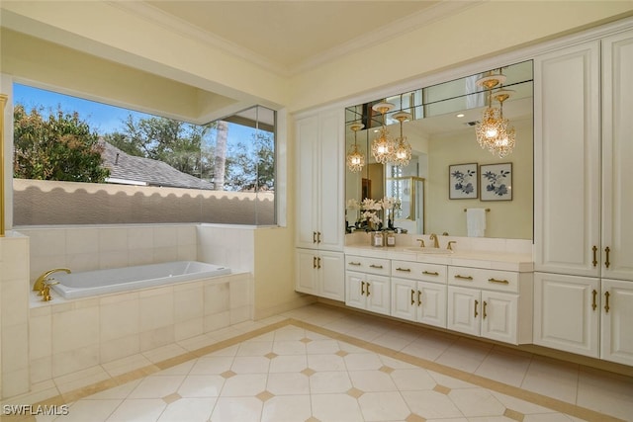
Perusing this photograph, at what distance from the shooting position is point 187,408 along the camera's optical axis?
1.94 metres

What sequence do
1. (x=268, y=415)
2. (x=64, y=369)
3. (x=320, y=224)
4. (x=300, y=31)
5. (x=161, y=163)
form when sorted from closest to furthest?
(x=268, y=415), (x=64, y=369), (x=300, y=31), (x=320, y=224), (x=161, y=163)

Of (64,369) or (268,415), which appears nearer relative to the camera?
(268,415)

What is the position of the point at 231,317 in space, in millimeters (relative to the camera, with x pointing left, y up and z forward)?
(905, -1143, 3381)

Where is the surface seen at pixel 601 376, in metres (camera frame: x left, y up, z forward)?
(-2.09, -1.21, 2.32)

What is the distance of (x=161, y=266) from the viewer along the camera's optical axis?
12.9 ft

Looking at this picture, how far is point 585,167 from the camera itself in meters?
2.19

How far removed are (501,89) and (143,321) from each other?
3677 millimetres

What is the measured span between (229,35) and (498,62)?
7.98 feet

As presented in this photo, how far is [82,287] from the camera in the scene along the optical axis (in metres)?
3.32

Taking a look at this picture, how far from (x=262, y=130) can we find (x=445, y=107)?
6.93ft

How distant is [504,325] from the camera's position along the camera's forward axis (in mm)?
2420

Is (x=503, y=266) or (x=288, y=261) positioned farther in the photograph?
(x=288, y=261)

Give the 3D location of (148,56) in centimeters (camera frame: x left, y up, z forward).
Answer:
(141, 130, 266)

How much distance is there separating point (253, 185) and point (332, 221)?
1087 mm

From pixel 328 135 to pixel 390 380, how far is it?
2529 mm

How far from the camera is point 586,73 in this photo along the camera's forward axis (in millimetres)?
2186

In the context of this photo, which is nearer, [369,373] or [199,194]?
[369,373]

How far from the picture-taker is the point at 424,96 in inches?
122

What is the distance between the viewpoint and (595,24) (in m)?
2.09

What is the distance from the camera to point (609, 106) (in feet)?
6.89

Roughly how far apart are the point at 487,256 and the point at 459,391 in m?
1.14

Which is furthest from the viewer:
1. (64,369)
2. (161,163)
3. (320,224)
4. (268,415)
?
(161,163)
